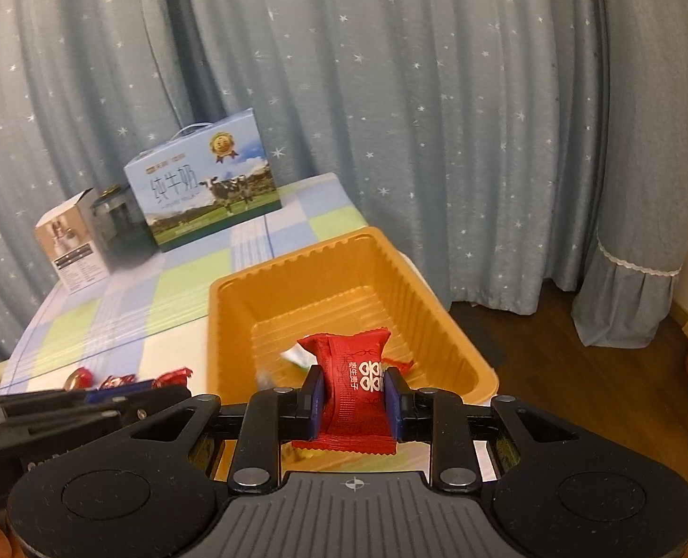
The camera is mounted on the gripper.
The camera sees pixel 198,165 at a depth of 599 mm.
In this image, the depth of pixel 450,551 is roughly 37 mm.
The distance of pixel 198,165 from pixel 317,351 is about 580 mm.
